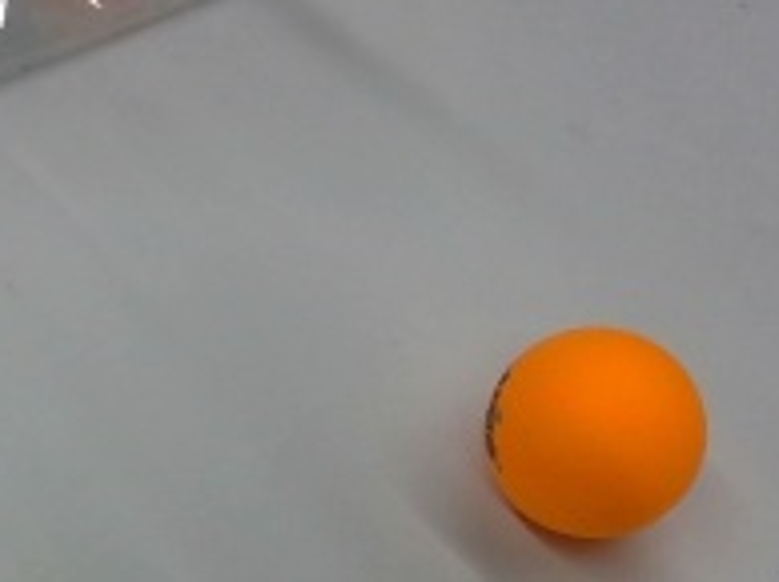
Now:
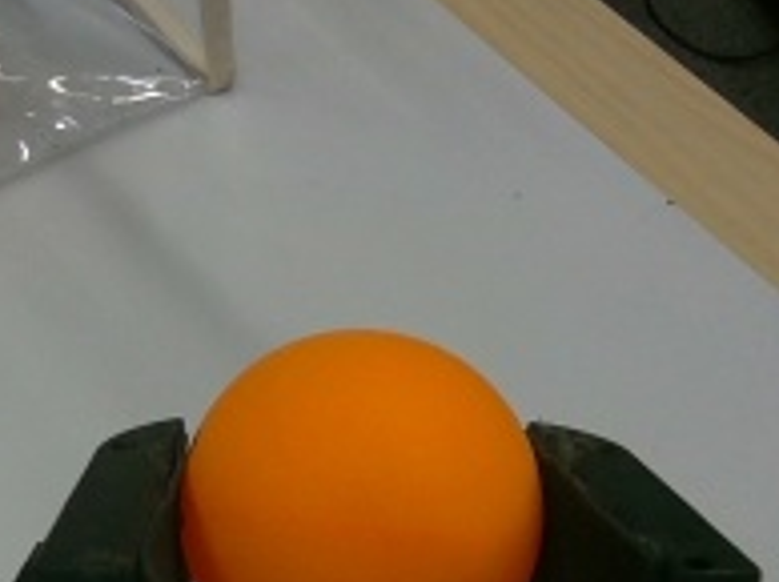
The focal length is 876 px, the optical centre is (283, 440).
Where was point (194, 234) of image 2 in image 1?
[399, 45]
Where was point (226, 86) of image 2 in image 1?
out of view
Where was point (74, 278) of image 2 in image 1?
[277, 84]
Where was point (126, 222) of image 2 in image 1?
[326, 36]
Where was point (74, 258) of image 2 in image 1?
[275, 67]
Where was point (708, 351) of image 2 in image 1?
out of view
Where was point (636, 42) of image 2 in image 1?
out of view
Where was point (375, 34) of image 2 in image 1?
out of view
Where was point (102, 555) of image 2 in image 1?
on the gripper
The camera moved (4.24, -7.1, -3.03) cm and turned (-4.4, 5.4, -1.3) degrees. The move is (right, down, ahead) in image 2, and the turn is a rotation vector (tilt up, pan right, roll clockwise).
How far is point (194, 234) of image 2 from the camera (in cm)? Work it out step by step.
In image 1: (399, 45)
Lens distortion: small
With the camera's turn undone = (399, 45) rotated by (4.4, -5.4, 1.3) degrees = (329, -33)
Shift in y = -33 - 234 = -267 px
Pixels from centre = -33 - 440 = -473 px
Depth = (focal length * move down - pixels from centre * move ahead) / shift = (876 * (-7.1) - (-473) * (-3.03)) / (-267) = (-6219.6 - 1433.19) / (-267) = -7652.79 / (-267) = 28.7 cm
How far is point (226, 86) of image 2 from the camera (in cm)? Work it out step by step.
In image 1: out of view, so can't triangulate
Estimated depth: about 31.4 cm
